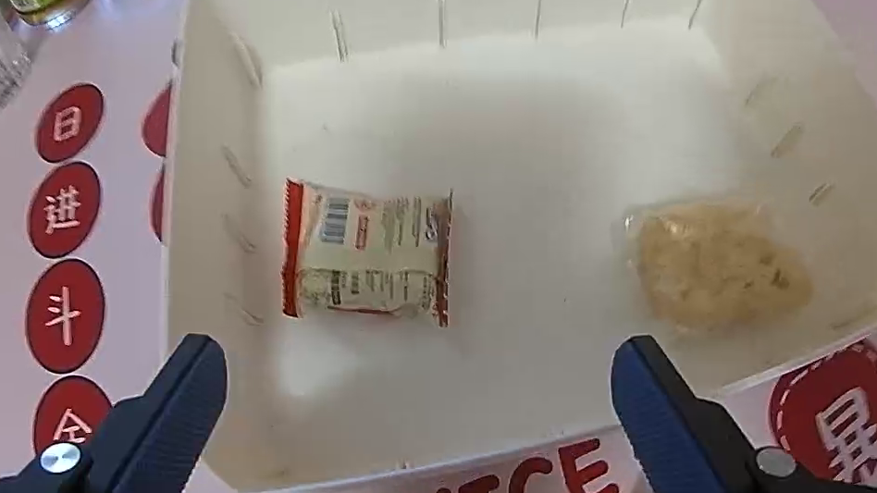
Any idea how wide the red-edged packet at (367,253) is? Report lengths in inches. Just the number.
3.0
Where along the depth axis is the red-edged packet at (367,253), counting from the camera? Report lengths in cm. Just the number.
25.3
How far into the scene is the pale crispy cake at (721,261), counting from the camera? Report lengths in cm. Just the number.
22.6
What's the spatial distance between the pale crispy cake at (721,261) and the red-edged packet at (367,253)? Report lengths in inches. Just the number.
6.3
